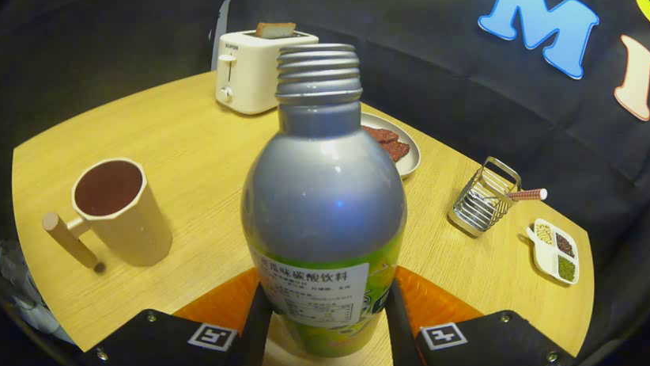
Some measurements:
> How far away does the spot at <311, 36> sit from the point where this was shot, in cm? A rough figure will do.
49 cm
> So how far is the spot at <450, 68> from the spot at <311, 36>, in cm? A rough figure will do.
34 cm
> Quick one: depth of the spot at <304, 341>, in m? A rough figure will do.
0.13 m
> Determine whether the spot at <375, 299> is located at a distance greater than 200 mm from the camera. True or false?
false
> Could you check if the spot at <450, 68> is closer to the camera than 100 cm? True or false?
true
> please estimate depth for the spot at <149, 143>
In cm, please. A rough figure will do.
39 cm
